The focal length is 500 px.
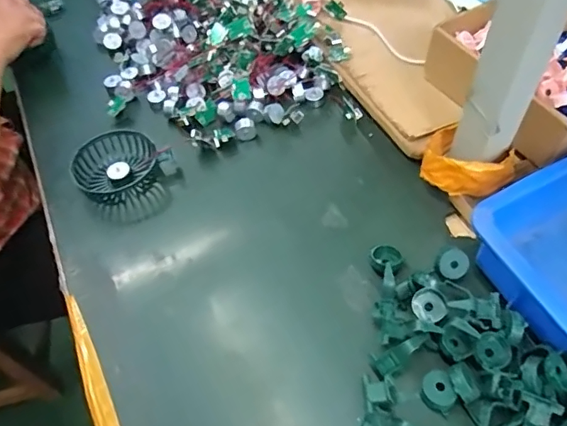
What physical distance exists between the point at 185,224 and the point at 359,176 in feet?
0.638

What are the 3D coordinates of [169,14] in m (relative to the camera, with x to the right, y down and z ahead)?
(-0.150, -0.262, 0.649)

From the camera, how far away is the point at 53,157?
603mm

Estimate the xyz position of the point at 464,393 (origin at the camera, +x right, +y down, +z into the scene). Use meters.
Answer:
(0.138, 0.137, 0.380)

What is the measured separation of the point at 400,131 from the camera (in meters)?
0.541

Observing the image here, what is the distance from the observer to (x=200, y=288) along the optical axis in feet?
1.586

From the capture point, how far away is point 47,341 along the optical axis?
104.8 centimetres

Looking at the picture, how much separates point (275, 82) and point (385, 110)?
0.451 ft

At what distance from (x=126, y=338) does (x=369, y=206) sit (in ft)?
0.870

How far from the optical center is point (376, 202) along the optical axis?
1.709 ft

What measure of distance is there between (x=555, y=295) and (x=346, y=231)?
0.641 feet

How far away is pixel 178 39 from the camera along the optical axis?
66.5 centimetres

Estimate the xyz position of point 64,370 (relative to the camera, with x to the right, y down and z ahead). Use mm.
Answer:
(-453, 326, 1076)

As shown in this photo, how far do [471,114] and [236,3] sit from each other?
0.324m

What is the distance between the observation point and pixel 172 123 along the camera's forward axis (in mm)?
603

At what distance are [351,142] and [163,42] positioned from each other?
0.292m

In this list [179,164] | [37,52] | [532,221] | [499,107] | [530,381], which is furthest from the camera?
[37,52]

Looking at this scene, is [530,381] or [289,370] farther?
[289,370]

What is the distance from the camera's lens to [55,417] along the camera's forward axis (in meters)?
1.088

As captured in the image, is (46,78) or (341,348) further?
(46,78)

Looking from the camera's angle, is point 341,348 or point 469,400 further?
point 341,348

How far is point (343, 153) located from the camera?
0.571 metres

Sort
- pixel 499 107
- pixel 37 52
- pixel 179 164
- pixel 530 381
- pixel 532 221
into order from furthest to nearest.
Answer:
1. pixel 37 52
2. pixel 179 164
3. pixel 532 221
4. pixel 499 107
5. pixel 530 381
